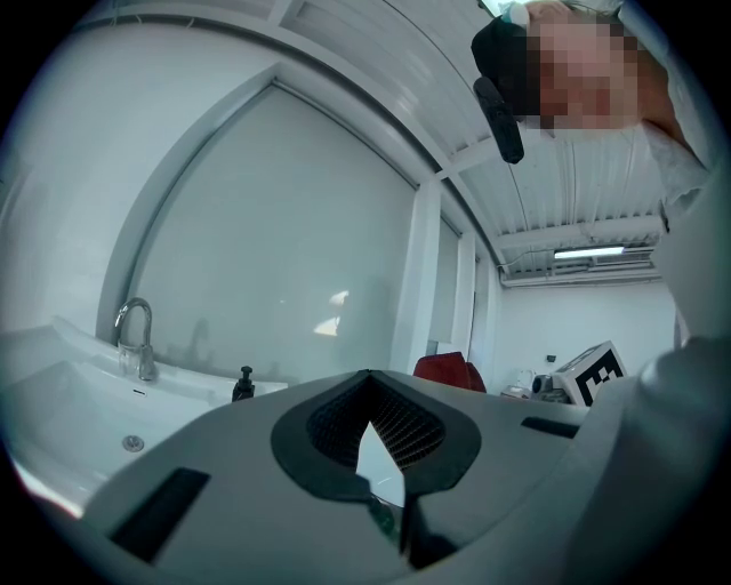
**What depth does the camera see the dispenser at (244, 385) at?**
46.7 cm.

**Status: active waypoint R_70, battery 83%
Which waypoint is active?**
The active waypoint is R_70.

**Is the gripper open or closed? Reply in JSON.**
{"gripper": "open"}

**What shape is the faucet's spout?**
The spout is curved like an upside-down U.

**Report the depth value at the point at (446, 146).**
143.5 cm.

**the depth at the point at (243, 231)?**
69.5 cm.

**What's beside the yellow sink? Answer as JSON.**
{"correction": "The sink is white, not yellow.", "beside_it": "a dark pump bottle"}

